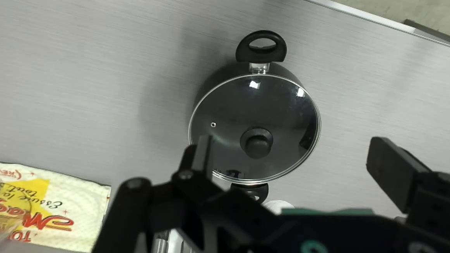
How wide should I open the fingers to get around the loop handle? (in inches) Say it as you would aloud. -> Two inches.
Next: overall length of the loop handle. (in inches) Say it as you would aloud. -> Three inches.
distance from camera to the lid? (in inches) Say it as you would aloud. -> Twenty inches.
